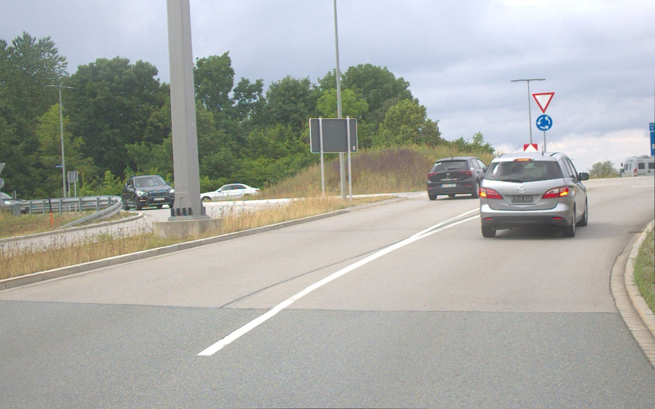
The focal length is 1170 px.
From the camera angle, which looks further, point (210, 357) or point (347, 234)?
point (347, 234)

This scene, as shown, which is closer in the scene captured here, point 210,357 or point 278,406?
point 278,406

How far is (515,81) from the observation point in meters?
40.8

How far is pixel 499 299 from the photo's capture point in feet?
44.3

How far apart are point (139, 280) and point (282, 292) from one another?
2.42 m

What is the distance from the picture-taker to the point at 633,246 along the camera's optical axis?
2034cm

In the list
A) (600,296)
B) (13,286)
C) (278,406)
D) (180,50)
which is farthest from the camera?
(180,50)

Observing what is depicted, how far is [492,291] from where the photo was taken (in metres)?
14.3

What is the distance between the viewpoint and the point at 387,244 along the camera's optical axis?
21.7 m

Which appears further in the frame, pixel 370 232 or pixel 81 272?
pixel 370 232

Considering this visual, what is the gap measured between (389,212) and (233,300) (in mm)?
19409

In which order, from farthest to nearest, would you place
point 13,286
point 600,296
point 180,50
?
point 180,50 → point 13,286 → point 600,296

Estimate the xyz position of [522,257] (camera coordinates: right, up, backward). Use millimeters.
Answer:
(3155, -903, -18687)

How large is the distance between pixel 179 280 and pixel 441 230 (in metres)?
10.4

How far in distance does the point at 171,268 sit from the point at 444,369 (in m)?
8.96

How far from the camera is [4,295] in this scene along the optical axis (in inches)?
559

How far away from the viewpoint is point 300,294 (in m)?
14.1

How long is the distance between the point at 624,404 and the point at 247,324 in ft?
15.7

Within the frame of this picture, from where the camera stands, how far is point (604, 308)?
12629 mm

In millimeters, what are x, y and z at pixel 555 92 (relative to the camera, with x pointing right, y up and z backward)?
(8044, 3738, -40777)

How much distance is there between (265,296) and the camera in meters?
14.1

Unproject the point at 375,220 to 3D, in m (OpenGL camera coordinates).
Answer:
(1.27, -0.49, -29.50)

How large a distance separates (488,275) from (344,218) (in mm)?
14629
